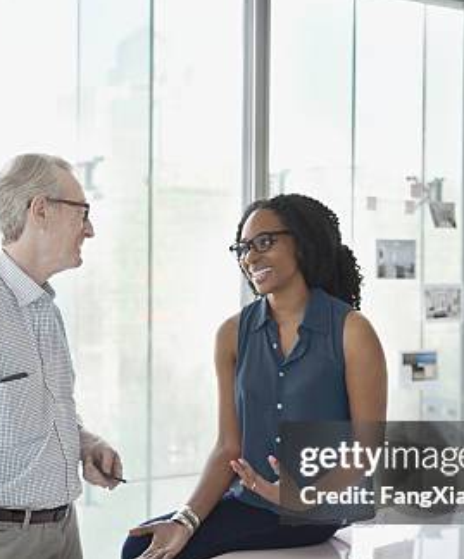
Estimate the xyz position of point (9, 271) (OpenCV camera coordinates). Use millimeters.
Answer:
(-530, -18, 2584)

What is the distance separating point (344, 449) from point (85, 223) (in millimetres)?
884

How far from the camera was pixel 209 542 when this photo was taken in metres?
2.71

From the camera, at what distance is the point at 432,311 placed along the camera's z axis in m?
4.79

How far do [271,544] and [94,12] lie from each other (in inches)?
83.5

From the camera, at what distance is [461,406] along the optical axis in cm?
491

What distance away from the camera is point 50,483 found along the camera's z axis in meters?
2.53

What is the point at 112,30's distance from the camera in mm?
3920

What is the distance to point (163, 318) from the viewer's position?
4.09 m

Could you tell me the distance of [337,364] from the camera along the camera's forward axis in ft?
8.97

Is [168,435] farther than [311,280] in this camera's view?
Yes

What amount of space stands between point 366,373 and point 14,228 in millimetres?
941

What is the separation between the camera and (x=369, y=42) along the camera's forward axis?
14.9 ft

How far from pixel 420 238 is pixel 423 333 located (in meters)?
0.42

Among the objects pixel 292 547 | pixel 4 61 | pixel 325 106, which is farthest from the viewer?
pixel 325 106

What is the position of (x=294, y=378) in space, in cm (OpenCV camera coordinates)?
(16, 26, 275)

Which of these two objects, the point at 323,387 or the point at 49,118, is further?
the point at 49,118

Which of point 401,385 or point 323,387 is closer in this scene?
point 323,387

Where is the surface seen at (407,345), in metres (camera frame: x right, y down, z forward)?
(0.78, 0.29, 4.73)

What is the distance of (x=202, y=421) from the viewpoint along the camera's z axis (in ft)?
13.8

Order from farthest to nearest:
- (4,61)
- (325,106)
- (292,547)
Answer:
(325,106)
(4,61)
(292,547)

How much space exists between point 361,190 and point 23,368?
237cm

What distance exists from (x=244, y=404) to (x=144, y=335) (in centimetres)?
127
